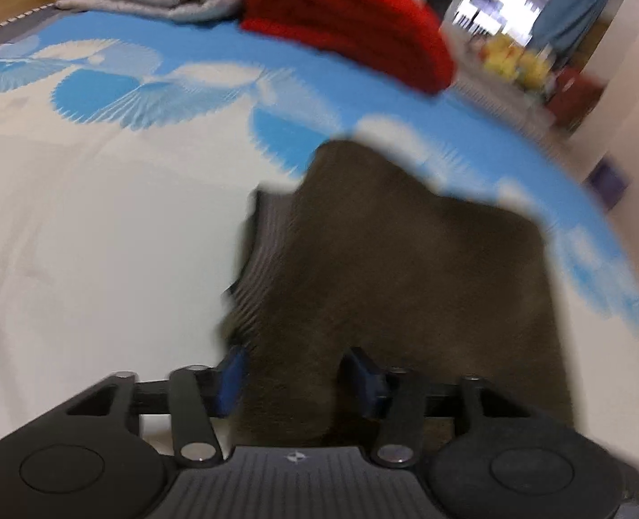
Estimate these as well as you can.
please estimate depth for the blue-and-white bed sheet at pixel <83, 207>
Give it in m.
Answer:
0.215 m
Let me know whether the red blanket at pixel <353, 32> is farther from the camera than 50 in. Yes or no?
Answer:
no
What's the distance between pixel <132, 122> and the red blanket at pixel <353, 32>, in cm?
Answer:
61.1 cm
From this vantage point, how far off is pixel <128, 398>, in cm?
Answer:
7.3 cm
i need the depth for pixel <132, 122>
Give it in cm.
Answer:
29.8 cm
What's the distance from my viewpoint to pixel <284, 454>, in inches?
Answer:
2.3 in
